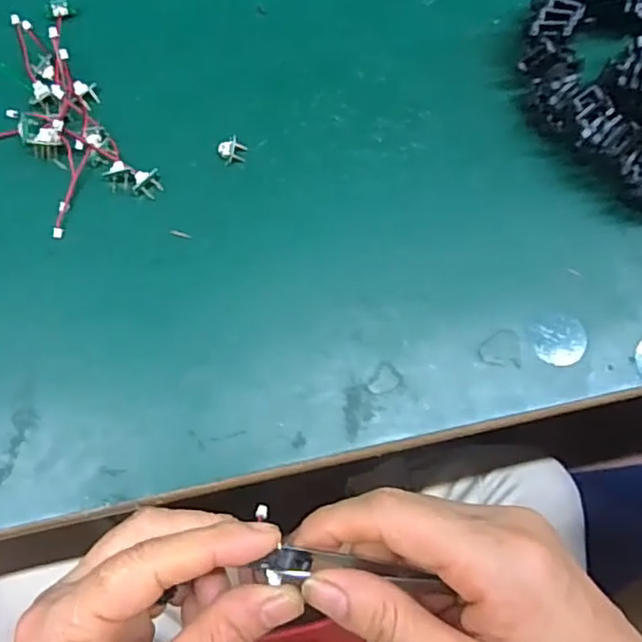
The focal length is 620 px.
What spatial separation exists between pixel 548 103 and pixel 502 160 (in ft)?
0.113

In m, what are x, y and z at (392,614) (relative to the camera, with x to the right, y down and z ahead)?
(0.023, 0.100, 0.215)

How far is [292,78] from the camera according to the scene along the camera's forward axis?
352mm

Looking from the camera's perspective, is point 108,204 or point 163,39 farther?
point 163,39

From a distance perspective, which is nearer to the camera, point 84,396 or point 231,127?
point 84,396

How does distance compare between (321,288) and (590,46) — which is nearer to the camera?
(321,288)

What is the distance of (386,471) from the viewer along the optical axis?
696 mm

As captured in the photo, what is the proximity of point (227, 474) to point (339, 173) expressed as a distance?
169 millimetres

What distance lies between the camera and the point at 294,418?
0.298 metres

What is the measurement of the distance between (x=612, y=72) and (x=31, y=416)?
1.135 ft

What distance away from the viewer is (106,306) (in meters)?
0.298

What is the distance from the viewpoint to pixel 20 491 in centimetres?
26.9

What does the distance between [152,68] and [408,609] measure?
29.8 centimetres

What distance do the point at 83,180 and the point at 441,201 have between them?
7.48 inches

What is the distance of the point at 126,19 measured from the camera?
34.7 centimetres

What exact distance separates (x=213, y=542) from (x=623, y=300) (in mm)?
247

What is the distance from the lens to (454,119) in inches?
14.25

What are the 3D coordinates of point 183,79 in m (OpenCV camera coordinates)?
(-0.078, -0.135, 0.341)

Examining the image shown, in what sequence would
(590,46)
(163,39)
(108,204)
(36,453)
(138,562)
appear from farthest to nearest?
1. (590,46)
2. (163,39)
3. (108,204)
4. (36,453)
5. (138,562)

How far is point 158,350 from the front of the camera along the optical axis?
0.299 m

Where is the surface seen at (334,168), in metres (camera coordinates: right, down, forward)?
(0.005, -0.082, 0.339)

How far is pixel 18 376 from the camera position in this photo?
0.918 feet

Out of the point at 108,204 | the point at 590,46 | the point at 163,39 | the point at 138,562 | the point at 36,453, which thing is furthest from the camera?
the point at 590,46
